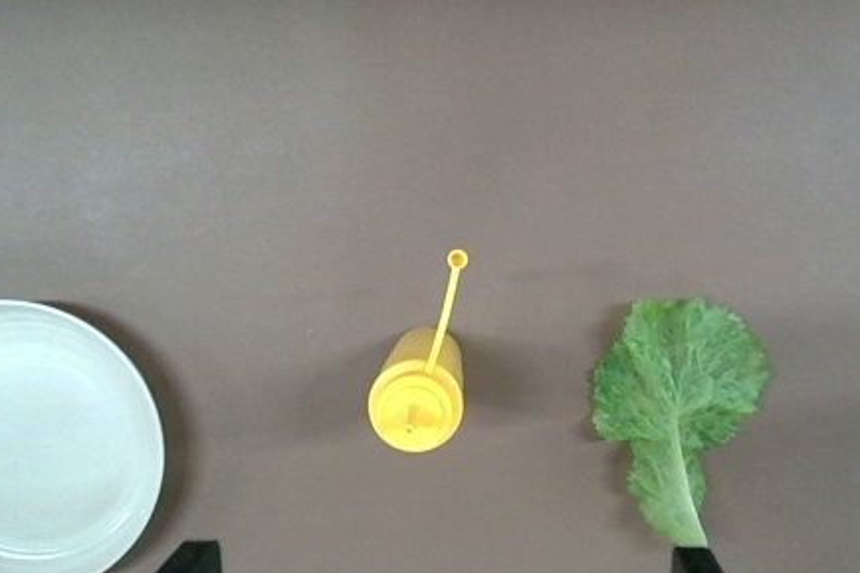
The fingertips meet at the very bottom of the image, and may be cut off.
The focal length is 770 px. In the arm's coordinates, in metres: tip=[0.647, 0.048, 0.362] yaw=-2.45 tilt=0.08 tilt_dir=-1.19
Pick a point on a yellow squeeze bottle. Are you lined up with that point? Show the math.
Yellow squeeze bottle: at (417, 391)
Where the gripper would land: (471, 350)
Gap right in the picture ≈ -0.024 m
Gap up in the picture ≈ -0.001 m
Picture right, in the arm's axes = (cos(yaw), sin(yaw)) = (cos(-2.45), sin(-2.45)) = (-0.770, -0.638)
Picture up, in the arm's axes = (-sin(yaw), cos(yaw)) = (0.638, -0.770)
Move = gap right × picture right + gap up × picture up = -0.024 × (-0.770, -0.638) + (-0.001) × (0.638, -0.770) = (0.018, 0.016) m
New position = tip + move = (0.647, 0.048) + (0.018, 0.016) = (0.665, 0.064) m
Length of the move = √(0.018² + 0.016²) = 0.024 m
Lined up (within 0.02 m)? 0.024 ≥ 0.02, so no
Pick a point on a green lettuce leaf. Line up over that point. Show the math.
Green lettuce leaf: at (682, 379)
Where the gripper would land: (471, 350)
Gap right in the picture ≈ 0.142 m
Gap up in the picture ≈ -0.020 m
Picture right, in the arm's axes = (cos(yaw), sin(yaw)) = (cos(-2.45), sin(-2.45)) = (-0.770, -0.638)
Picture up, in the arm's axes = (-sin(yaw), cos(yaw)) = (0.638, -0.770)
Move = gap right × picture right + gap up × picture up = 0.142 × (-0.770, -0.638) + (-0.020) × (0.638, -0.770) = (-0.122, -0.075) m
New position = tip + move = (0.647, 0.048) + (-0.122, -0.075) = (0.525, -0.027) m
Length of the move = √((-0.122)² + (-0.075)²) = 0.143 m
Lined up to begin with (within 0.02 m)? 0.143 ≥ 0.02, so no
